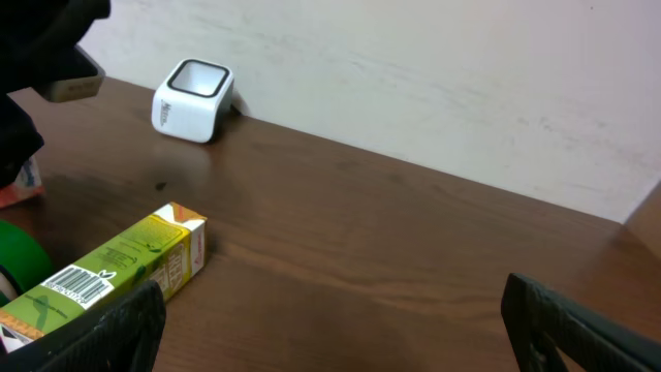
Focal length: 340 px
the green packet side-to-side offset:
left 4.7 in
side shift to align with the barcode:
left 5.8 in
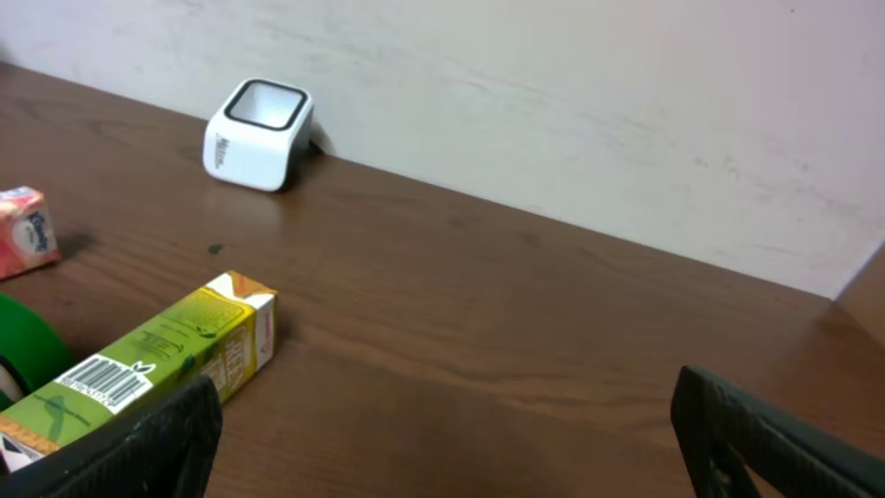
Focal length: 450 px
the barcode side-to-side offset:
left 5.8 in
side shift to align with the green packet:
left 4.7 in
